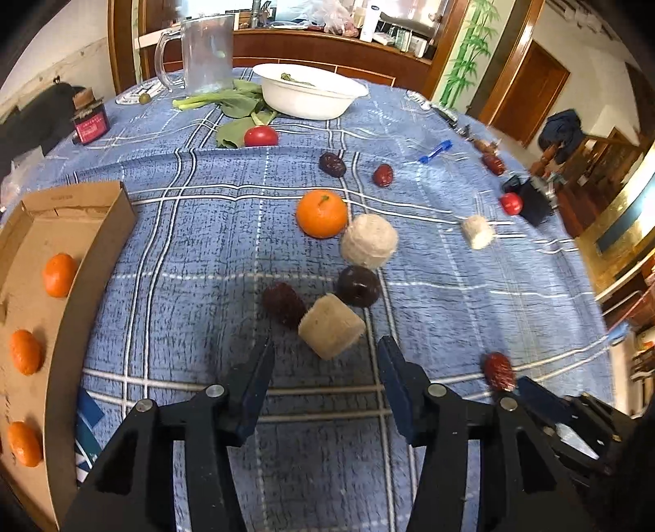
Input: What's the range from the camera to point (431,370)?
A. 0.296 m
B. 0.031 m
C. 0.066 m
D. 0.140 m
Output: D
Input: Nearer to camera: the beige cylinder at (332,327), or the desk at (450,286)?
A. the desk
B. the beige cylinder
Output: B
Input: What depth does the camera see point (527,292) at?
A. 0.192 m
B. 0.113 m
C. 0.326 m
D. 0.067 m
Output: A
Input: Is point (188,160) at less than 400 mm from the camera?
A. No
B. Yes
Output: B
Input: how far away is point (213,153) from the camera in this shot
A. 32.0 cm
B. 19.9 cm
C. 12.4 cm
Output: B
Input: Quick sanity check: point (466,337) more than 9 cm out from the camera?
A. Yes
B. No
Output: A
